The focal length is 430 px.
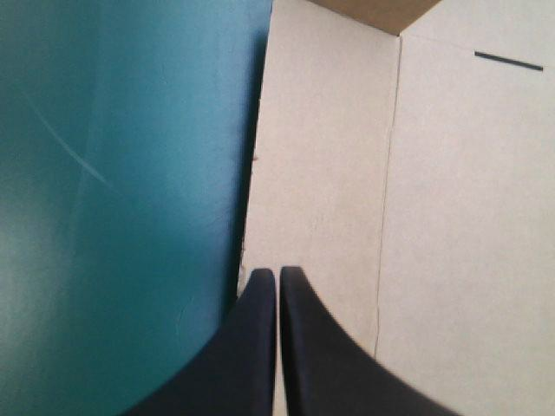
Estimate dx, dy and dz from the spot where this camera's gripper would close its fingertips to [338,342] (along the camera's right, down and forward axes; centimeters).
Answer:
(1.0, -0.3, -4.1)

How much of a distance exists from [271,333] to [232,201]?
18.0 cm

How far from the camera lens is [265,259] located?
26.5 cm

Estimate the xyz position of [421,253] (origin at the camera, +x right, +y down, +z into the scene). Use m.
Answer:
(0.100, 0.045, 0.291)

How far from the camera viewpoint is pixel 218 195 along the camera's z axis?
0.262 meters

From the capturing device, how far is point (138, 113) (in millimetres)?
253

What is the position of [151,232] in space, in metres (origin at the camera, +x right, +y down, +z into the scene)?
(-0.072, 0.027, 0.251)

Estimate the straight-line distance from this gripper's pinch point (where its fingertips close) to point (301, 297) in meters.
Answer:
0.025

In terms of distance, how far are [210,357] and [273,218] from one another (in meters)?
0.194

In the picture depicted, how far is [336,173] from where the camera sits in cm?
28.0

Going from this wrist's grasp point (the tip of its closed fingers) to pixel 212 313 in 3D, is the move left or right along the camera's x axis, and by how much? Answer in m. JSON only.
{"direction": "left", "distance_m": 0.038}

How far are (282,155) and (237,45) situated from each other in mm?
74

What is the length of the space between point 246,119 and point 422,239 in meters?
0.143

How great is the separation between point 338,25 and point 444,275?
0.182m

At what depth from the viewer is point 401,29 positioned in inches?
11.33

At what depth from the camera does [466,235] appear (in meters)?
0.299

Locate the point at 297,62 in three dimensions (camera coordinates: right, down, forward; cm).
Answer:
(1.5, -8.0, 27.6)

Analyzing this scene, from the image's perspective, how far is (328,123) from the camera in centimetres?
28.0

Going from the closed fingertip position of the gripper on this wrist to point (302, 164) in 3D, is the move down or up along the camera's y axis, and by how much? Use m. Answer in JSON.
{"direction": "up", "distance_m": 0.046}

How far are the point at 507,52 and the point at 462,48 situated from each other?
1.38 inches

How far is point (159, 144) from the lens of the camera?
25.5cm

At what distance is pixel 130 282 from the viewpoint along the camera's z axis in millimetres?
248
